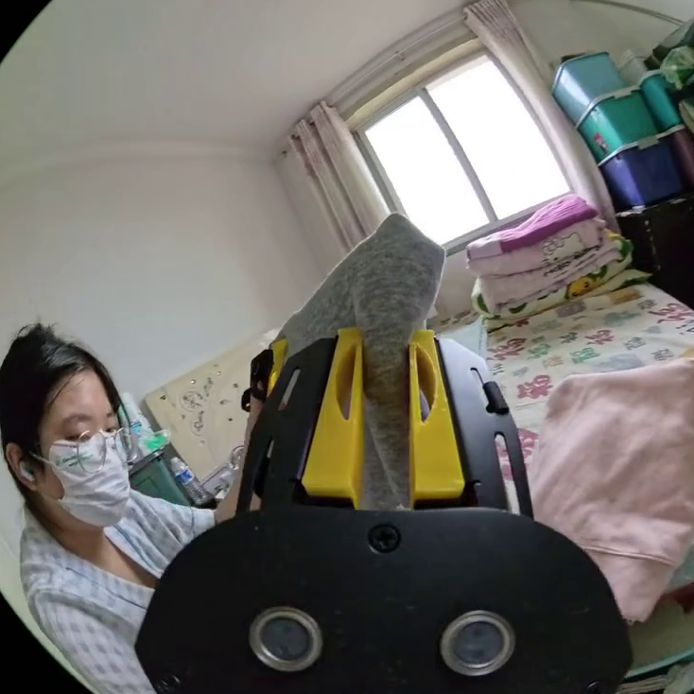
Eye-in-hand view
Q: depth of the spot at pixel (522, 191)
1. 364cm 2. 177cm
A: 2
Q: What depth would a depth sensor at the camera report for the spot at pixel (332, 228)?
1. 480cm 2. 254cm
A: 2
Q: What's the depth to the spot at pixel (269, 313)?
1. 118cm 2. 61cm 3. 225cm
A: 3
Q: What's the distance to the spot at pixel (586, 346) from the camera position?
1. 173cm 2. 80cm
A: 2
